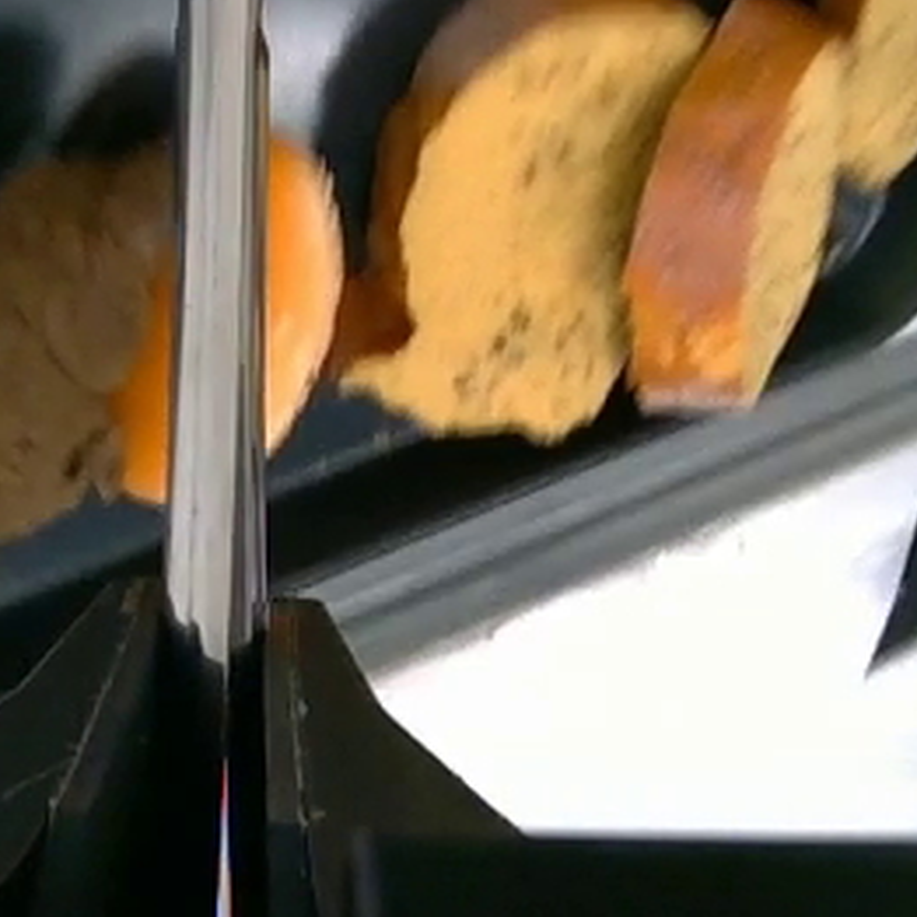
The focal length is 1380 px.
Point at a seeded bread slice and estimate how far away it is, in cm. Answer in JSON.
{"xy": [733, 222], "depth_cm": 30.6}
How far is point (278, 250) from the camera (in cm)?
26.8
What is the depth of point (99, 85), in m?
0.28
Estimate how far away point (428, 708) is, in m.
0.44
